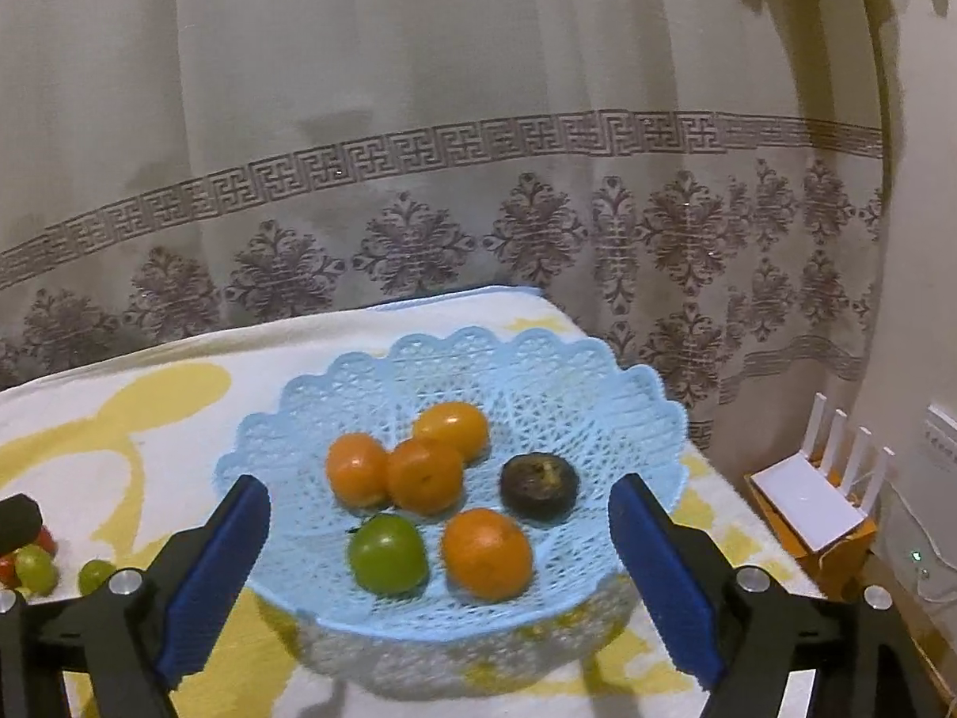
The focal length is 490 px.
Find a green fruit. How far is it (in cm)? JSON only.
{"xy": [387, 554], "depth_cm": 18.7}
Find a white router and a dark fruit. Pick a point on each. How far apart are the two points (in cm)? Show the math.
White router: at (813, 491), depth ≈ 68.0 cm
Dark fruit: at (537, 484), depth ≈ 21.6 cm
Difference in the image plane ≈ 69.0 cm
Depth difference = 68.0 - 21.6 = 46.4 cm
Total distance = sqrt(difference in the image plane^2 + depth difference^2) = sqrt(69.0^2 + 46.4^2) = 83.2 cm
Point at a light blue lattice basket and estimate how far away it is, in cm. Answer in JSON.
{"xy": [615, 404], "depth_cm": 24.3}
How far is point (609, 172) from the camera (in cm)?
45.5
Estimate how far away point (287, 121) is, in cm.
48.1
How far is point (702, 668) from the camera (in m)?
0.059
